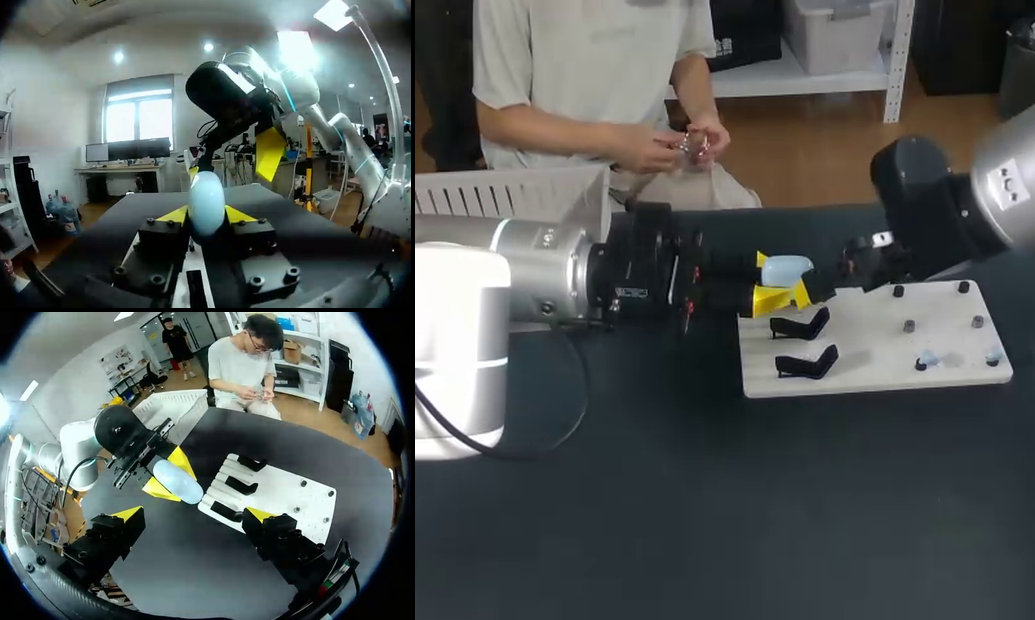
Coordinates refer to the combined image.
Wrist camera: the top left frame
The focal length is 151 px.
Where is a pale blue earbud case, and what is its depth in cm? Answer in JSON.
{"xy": [207, 203], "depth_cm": 10.1}
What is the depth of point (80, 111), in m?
2.159
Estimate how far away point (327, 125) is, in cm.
48.3
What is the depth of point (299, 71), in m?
0.265
